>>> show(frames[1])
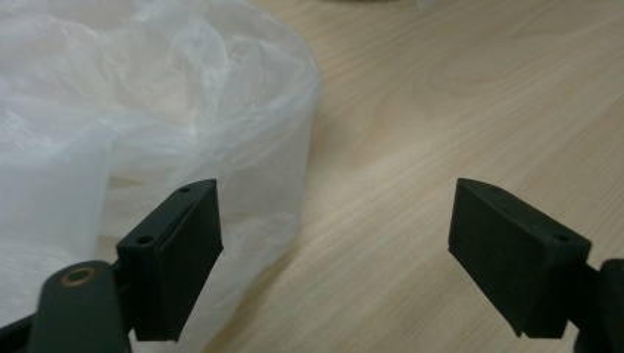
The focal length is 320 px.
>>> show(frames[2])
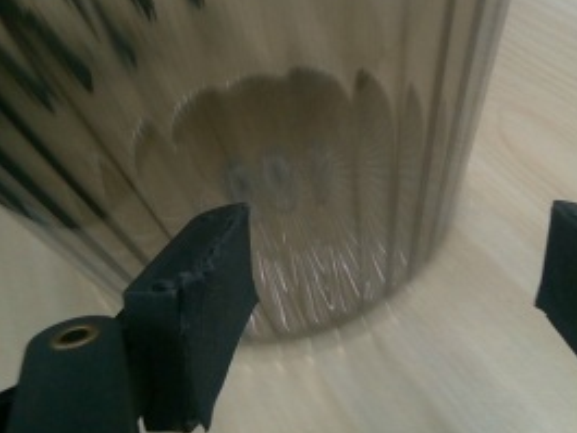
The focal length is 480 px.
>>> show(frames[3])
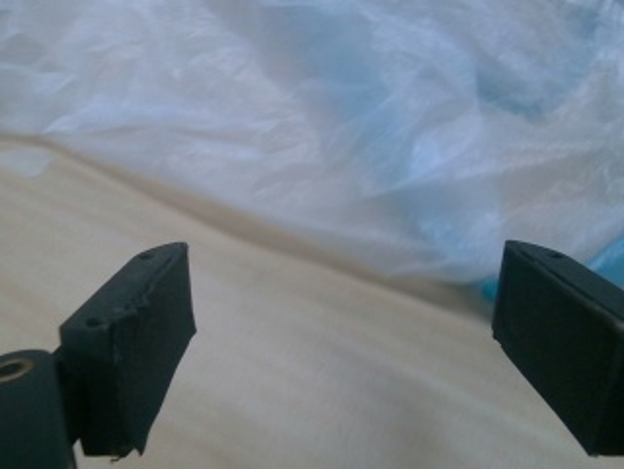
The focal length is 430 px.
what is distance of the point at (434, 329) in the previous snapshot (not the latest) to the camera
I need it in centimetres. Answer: about 16.9 cm
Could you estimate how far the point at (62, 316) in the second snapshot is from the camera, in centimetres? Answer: about 20.3 cm
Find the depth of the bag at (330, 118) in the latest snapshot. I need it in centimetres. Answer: about 21.4 cm
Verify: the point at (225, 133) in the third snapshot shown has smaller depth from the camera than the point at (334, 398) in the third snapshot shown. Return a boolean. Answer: false
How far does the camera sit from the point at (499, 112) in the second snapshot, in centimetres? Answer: about 22.9 cm
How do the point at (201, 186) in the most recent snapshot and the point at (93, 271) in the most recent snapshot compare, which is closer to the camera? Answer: the point at (93, 271) in the most recent snapshot
